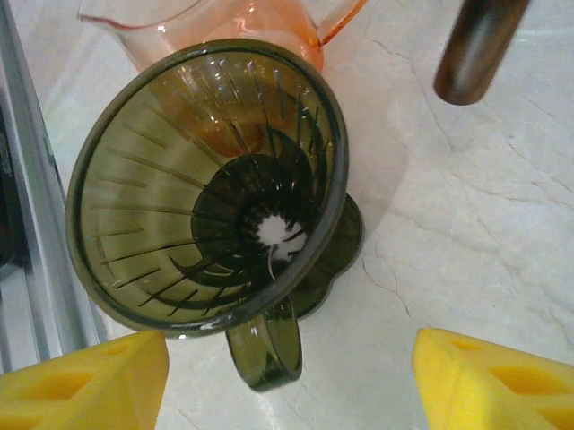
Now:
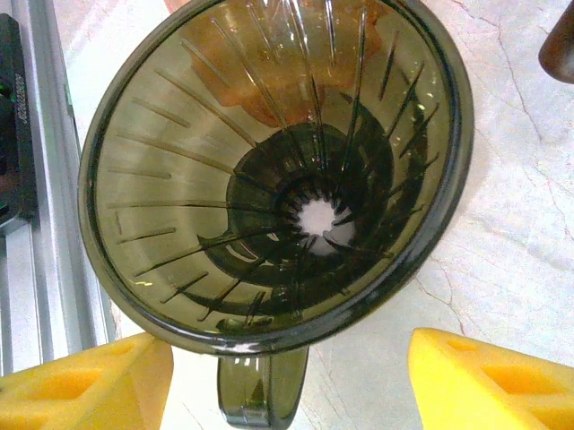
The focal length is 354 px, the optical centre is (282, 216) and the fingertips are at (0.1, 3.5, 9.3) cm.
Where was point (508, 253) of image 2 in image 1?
[436, 243]
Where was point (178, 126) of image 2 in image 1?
[147, 168]
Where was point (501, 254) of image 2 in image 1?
[431, 245]
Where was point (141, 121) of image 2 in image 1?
[114, 166]
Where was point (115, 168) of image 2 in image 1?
[96, 205]
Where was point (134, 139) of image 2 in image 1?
[110, 180]
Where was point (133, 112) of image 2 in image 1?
[107, 159]
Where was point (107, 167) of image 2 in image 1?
[88, 204]
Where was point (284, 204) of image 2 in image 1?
[243, 228]
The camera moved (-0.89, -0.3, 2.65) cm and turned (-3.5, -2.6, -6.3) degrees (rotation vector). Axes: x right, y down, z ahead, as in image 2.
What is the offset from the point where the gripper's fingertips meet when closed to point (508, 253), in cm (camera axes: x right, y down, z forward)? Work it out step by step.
Match in image 1: (436, 243)
Lens distortion: small
Corrected for the turn = (436, 243) rotated by (3.5, 2.6, 6.3) degrees = (452, 240)
Parallax in x = 452 - 508 = -56 px
Pixels from centre = 452 - 282 = 170 px
Depth = (focal length * move right - pixels from centre * move ahead) / parallax = (354 * (-0.89) - 170 * 2.65) / (-56) = (-315.06 - 450.5) / (-56) = -765.56 / (-56) = 13.7 cm
Right of the camera = (x - centre x) * depth / focal length = (508 - 282) * 13.7 / 354 = 8.7 cm
Down from the camera = (y - centre y) * depth / focal length = (253 - 216) * 13.7 / 354 = 1.4 cm
Offset = (right, down, depth) - fingertips = (8.7, 1.4, 13.7) - (0.1, 3.5, 9.3) = (8.6, -2.1, 4.4) cm
Would closing now pinch that exact spot? no
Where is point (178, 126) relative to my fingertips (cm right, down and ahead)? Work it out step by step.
Match in image 1: (147, 168)
Lens distortion: small
Corrected for the turn = (147, 168) rotated by (3.5, 2.6, 6.3) degrees = (171, 133)
Parallax in x = 171 - 178 = -7 px, too small to triangulate
Depth: about 11.9 cm
Right of the camera = (x - centre x) * depth / focal length = (178 - 282) * 11.9 / 354 = -3.5 cm
Down from the camera = (y - centre y) * depth / focal length = (126 - 216) * 11.9 / 354 = -3.0 cm
Offset = (right, down, depth) - fingertips = (-3.5, -3.0, 11.9) - (0.1, 3.5, 9.3) = (-3.6, -6.5, 2.6) cm
Would closing now pinch that exact spot? no
